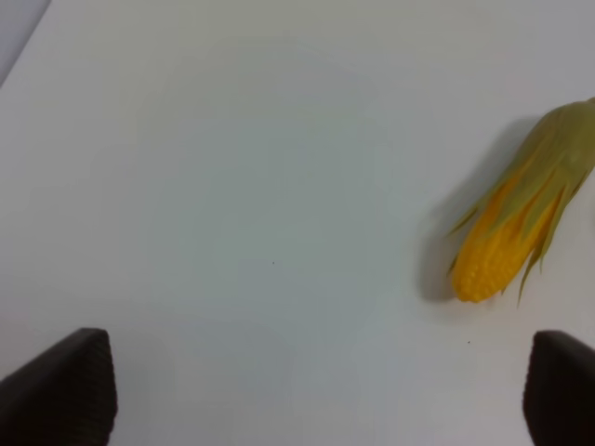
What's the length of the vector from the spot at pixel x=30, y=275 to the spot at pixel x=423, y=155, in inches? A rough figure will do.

~12 inches.

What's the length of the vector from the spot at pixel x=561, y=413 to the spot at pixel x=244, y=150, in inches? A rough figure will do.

~14 inches.

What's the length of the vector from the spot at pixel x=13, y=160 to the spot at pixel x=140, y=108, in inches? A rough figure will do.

~4 inches.

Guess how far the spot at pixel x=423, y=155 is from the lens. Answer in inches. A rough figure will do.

~17 inches.

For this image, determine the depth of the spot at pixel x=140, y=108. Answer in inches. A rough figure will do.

~18 inches.

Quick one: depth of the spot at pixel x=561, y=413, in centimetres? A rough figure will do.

~11 centimetres.

